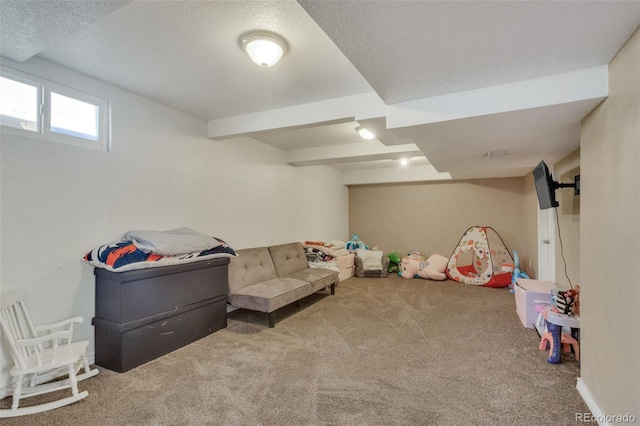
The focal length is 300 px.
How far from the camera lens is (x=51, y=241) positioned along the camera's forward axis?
2.30 metres

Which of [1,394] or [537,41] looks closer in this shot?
[537,41]

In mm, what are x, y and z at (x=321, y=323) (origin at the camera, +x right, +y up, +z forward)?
(17, -1276, 3434)

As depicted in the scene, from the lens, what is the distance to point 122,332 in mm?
2371

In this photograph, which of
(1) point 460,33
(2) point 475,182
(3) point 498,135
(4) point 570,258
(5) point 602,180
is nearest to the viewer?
(1) point 460,33

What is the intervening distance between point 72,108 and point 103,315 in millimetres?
1753

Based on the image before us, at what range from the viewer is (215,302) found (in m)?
3.22

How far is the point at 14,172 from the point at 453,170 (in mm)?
4891

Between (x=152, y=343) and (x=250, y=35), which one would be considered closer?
(x=250, y=35)

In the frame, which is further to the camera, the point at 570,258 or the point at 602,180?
the point at 570,258

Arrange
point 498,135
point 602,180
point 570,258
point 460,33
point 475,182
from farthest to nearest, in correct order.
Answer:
point 475,182
point 570,258
point 498,135
point 602,180
point 460,33

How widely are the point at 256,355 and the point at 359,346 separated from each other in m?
0.95

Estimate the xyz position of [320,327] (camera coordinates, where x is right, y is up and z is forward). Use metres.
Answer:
(0.01, -1.27, 3.31)

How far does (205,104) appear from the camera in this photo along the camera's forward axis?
3096 mm

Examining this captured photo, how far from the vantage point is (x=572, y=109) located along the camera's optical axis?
75.4 inches

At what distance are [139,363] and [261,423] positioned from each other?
1357 millimetres

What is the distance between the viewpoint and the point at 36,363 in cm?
196

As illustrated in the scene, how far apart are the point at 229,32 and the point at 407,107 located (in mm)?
1351

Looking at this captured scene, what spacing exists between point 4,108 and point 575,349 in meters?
4.84

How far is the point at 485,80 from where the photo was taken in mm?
1928

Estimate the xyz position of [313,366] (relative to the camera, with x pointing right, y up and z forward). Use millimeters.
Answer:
(-53, -1256, 2432)

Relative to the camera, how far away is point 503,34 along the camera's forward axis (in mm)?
1412

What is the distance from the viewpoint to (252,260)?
4012mm
